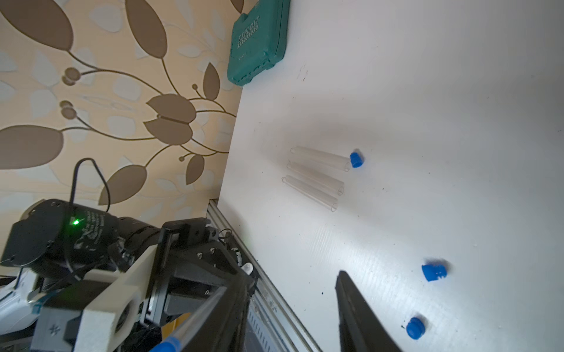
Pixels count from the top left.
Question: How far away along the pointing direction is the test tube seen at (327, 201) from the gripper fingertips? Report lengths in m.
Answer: 0.228 meters

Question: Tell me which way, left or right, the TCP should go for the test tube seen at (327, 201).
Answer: right

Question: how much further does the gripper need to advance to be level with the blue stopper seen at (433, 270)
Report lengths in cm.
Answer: 8.9 centimeters

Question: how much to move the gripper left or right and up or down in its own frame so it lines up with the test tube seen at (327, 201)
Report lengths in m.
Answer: right by 0.071 meters / down by 0.109 meters

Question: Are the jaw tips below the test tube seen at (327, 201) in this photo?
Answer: yes

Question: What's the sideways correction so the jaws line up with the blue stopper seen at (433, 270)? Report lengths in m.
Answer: right by 0.161 meters

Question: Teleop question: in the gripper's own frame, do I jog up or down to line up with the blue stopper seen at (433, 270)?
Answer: down

